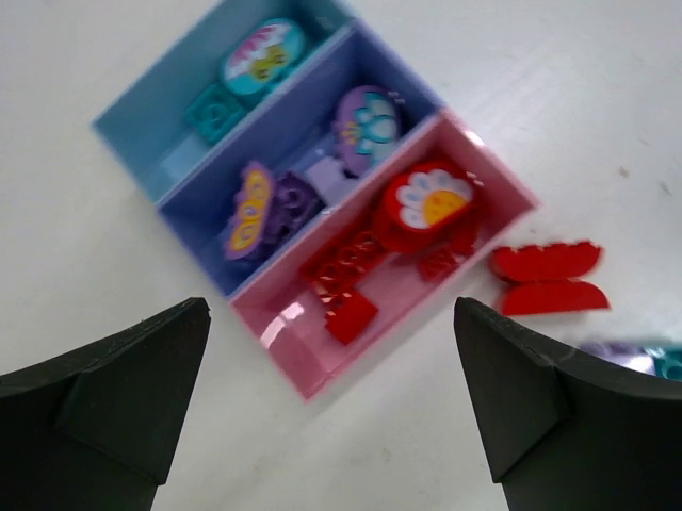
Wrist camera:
Looking at this photo, would you say pixel (96,221) is nearer to the camera than the containers near (279,330)? Return JSON.
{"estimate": false}
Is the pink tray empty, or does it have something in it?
It has red pieces in it, including one with a white flower design.
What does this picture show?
A gripper's two dark fingers are above a pale surface with teal, purple-blue and pink-red trays holding toy bricks roughly matched by colour, and a few more pieces lie loose to the right.
In terms of distance to the camera, which is greater: pixel (178,111) or pixel (467,178)? Return JSON.
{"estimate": "pixel (178,111)"}
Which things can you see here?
Three coloured trays, toy bricks in teal, purple and red, some loose pieces, and two dark gripper fingers.
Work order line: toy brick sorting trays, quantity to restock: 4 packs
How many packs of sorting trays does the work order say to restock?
4 packs
Estimate, in the real 3D scene, the distance from the containers near (279,330) to pixel (178,111). (Unit: millimeters) Return JSON.
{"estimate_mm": 177}
